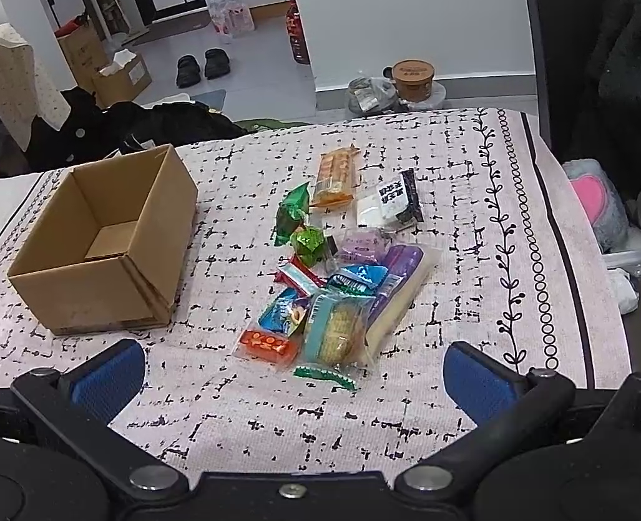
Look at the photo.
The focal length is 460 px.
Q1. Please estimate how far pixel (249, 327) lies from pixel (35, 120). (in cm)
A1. about 134.8 centimetres

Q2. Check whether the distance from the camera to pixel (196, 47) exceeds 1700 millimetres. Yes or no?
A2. yes

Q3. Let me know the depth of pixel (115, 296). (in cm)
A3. about 39.8 centimetres

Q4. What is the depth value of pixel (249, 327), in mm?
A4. about 426 millimetres

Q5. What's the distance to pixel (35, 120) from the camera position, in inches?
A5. about 51.0 inches

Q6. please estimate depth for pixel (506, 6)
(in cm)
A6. about 122.9 centimetres

